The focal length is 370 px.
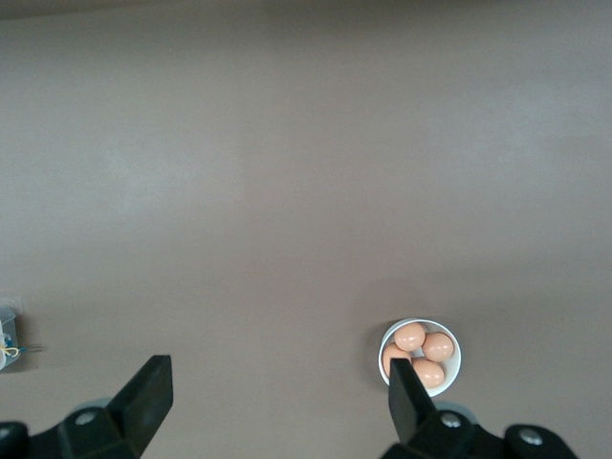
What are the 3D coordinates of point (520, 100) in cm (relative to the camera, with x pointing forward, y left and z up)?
(53.7, -31.1, 19.1)

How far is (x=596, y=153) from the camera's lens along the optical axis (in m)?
0.540

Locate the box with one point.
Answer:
(8, 340)

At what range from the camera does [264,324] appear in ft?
1.887

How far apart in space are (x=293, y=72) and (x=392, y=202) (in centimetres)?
24.2

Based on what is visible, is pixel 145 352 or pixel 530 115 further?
pixel 145 352

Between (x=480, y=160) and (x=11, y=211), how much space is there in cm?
72.3

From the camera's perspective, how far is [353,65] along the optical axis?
0.540 m

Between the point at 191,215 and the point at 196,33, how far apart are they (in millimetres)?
269

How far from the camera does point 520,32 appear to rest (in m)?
0.530

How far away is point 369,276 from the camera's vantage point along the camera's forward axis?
564 mm

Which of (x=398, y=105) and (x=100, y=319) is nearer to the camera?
(x=398, y=105)

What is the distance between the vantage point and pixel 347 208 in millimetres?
557

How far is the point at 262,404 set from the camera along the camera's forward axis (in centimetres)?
58.6

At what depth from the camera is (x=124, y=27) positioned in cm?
54.4

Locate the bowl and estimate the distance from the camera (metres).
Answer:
[420,356], 0.541 metres

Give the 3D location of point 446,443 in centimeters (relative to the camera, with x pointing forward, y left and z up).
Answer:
(9.5, -3.6, -5.5)

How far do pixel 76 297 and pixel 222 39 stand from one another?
0.459m
